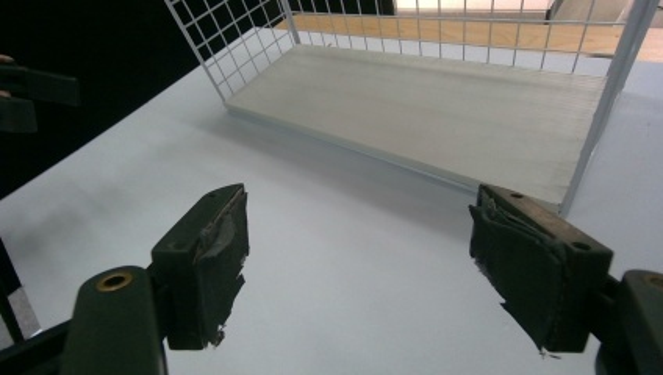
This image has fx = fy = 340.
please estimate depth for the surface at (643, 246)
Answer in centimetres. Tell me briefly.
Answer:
Roughly 20.9 centimetres.
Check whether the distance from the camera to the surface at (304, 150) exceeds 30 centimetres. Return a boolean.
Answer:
true
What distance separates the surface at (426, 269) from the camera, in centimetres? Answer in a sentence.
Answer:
That's 23.7 centimetres.
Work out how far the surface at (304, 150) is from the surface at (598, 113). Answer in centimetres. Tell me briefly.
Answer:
~24.5 centimetres
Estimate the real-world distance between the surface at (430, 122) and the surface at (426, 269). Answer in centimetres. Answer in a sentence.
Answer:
My estimate is 14.1 centimetres.
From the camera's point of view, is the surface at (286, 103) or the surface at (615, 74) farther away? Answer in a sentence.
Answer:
My answer is the surface at (286, 103).
